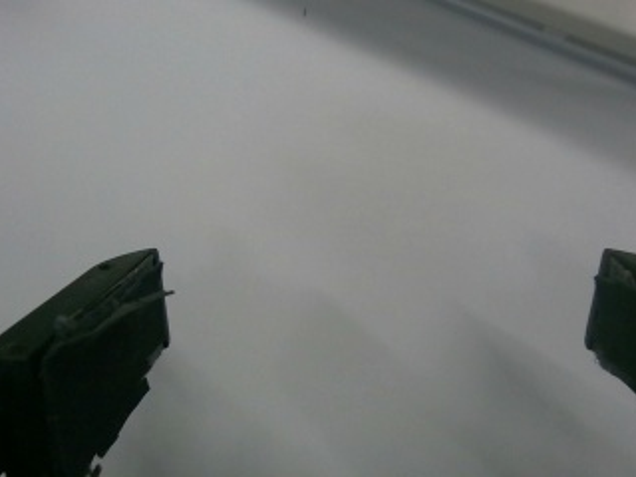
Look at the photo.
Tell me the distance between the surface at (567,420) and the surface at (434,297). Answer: 5 cm.
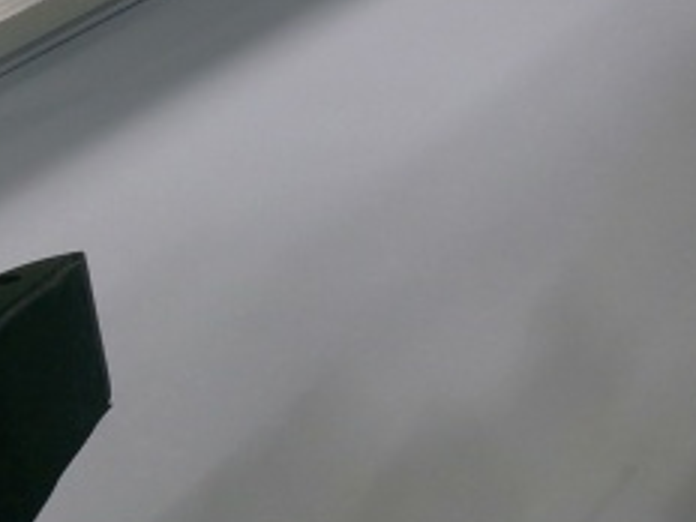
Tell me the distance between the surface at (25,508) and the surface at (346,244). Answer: 10 cm.
